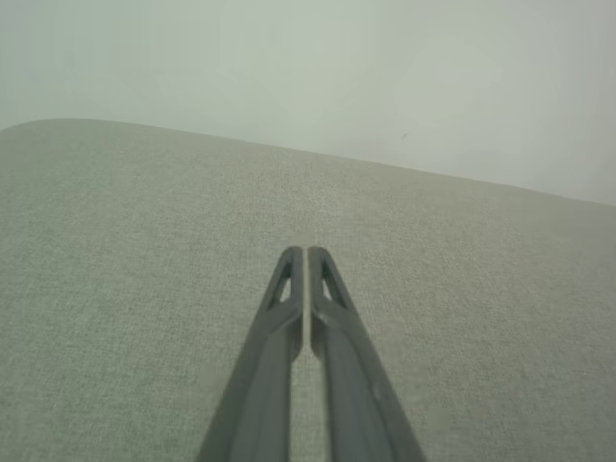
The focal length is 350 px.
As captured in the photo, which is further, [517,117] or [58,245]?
[517,117]

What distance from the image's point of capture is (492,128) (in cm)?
66.7

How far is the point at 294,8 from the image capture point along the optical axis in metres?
0.543

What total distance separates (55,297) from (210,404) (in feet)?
0.389

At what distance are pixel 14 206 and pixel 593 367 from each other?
44.7 cm

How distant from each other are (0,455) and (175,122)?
0.585m

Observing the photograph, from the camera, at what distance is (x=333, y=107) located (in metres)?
0.629

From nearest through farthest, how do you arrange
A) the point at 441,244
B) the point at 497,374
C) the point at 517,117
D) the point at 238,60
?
1. the point at 497,374
2. the point at 441,244
3. the point at 238,60
4. the point at 517,117

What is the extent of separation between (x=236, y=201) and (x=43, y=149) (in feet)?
0.723

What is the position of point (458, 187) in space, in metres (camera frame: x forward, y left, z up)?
(0.453, -0.195, 0.056)

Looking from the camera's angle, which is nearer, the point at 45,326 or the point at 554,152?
the point at 45,326

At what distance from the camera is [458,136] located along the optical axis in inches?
26.46

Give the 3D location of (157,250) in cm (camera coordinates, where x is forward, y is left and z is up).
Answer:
(23.9, 10.7, -1.4)

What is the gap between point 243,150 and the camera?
1.363ft

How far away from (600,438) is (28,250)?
383mm

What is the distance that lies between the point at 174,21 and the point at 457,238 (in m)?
0.533

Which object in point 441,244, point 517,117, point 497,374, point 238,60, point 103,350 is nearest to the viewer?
point 103,350

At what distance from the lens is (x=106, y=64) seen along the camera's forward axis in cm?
56.4

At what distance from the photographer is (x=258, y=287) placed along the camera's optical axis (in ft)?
0.750

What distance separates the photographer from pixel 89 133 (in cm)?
39.1

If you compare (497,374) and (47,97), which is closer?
(497,374)

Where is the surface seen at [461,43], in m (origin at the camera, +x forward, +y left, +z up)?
(0.586, -0.256, 0.312)

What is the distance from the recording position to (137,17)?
53.2 cm
